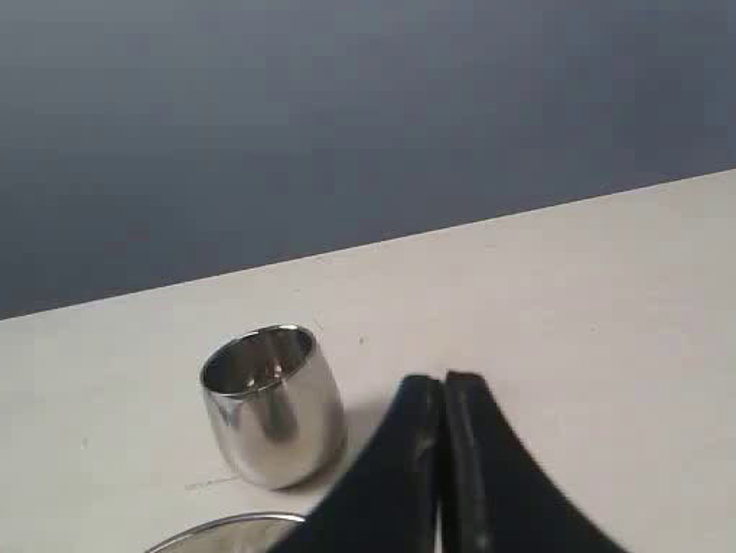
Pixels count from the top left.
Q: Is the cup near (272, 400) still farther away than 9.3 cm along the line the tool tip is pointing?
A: Yes.
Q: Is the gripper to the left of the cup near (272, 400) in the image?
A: No.
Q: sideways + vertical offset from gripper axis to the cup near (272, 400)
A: 9.2 cm left, then 14.5 cm down.
